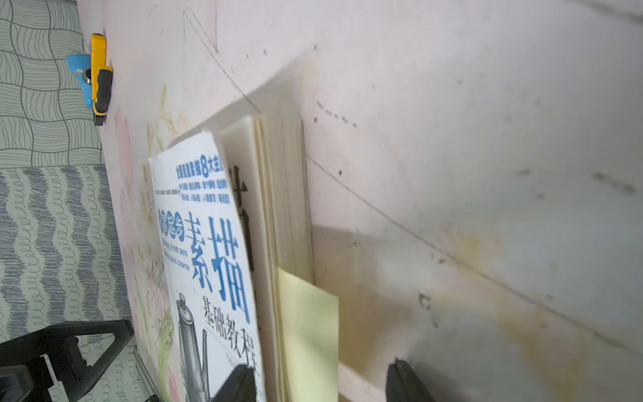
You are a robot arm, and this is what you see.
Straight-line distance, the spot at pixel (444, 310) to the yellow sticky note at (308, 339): 5 cm.
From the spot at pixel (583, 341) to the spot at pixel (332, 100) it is 9 cm.
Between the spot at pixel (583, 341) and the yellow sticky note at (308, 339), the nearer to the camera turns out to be the spot at pixel (583, 341).
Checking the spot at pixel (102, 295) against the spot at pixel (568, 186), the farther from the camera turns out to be the spot at pixel (102, 295).
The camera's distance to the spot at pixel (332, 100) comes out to 10 cm.
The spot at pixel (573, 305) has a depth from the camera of 6 cm.
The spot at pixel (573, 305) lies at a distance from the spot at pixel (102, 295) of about 81 cm.
